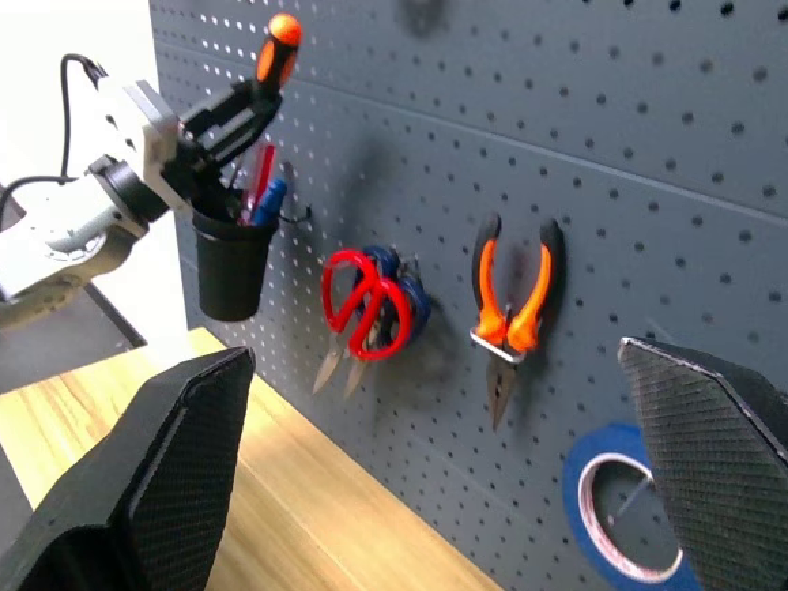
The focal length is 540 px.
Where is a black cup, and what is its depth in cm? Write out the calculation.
Location: (230, 251)
Edges: (198, 264), (263, 274)
Size in pixels = sqrt((263 - 198)^2 + (274 - 264)^2) = 66 px
True size ≈ 6.1 cm
Depth = focal length * true size / size in pixels = 540 * 6.1 / 66 = 49.9 cm
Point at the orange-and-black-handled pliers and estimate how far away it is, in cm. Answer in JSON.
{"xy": [509, 337], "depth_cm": 36.8}
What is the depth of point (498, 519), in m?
0.48
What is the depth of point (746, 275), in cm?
27.7
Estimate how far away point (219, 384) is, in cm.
8.3
